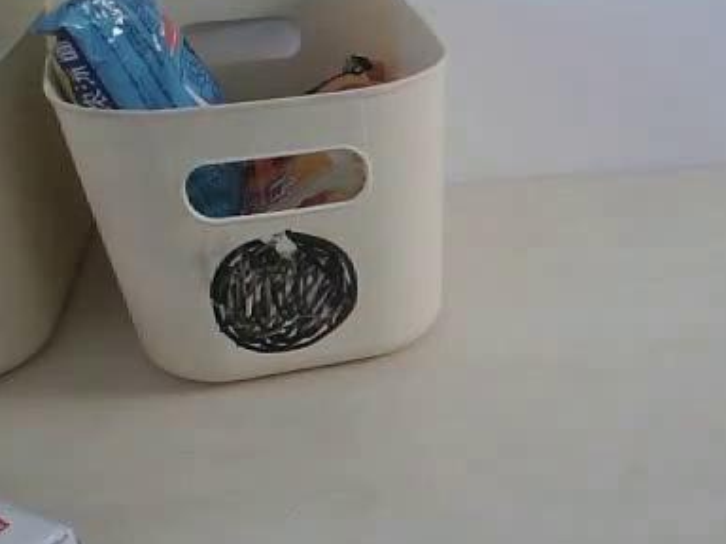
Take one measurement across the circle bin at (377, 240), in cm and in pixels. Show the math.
Real size: about 15.7 cm
Edge pixels: (91, 200), (443, 142)
Apparent size = sqrt((443 - 91)^2 + (200 - 142)^2) = 357 px
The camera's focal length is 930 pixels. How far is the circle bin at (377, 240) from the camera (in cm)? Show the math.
Distance from the camera = focal length * real size / apparent size = 930 * 15.7 / 357 = 40.9 cm
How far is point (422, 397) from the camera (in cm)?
45.7
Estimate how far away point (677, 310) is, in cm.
51.9
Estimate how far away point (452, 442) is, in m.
0.428
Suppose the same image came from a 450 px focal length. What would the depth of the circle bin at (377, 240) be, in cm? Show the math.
Distance from the camera = focal length * real size / apparent size = 450 * 15.7 / 357 = 19.8 cm
